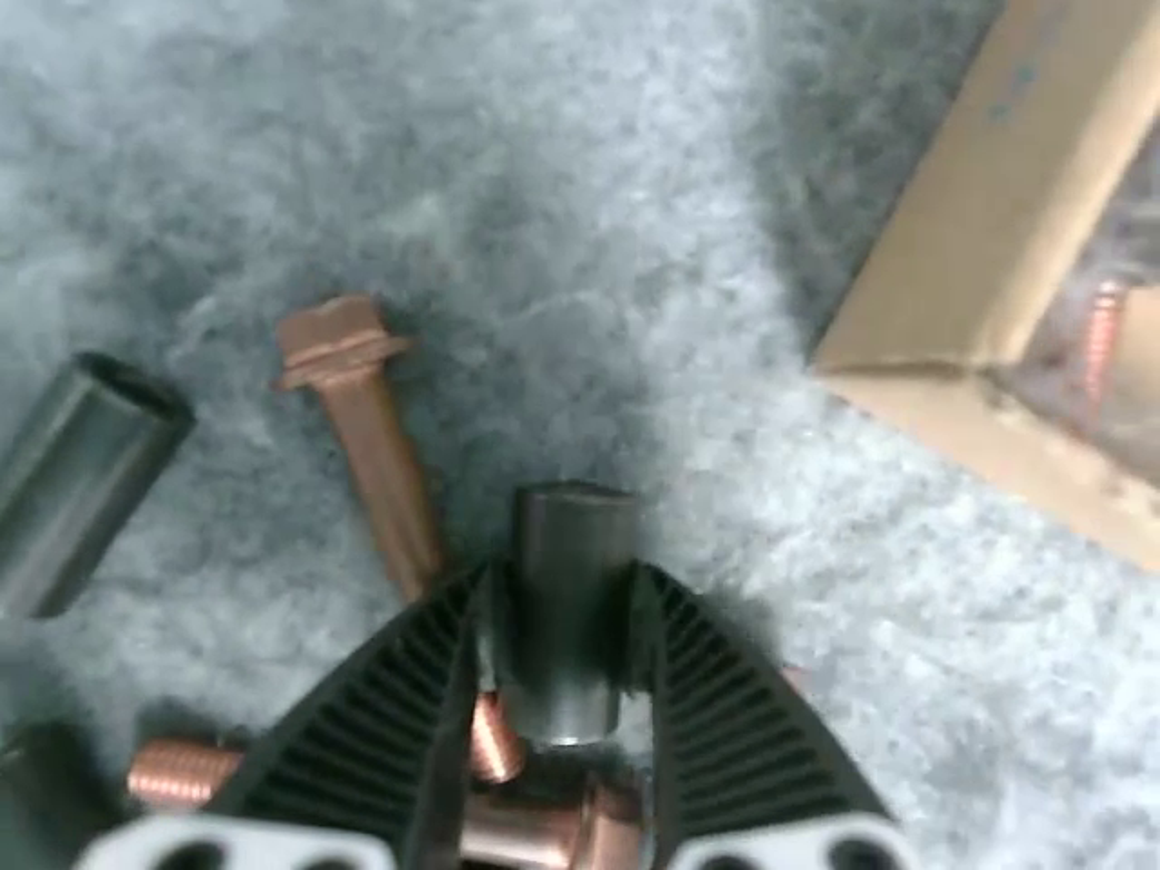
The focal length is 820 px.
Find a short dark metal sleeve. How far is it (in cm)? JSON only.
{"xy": [571, 546], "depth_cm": 11.0}
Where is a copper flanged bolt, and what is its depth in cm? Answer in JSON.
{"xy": [367, 455], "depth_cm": 11.5}
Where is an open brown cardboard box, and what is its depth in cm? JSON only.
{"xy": [961, 272], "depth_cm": 9.3}
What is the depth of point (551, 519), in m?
0.109
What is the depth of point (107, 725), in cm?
12.2
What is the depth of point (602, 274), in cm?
12.3
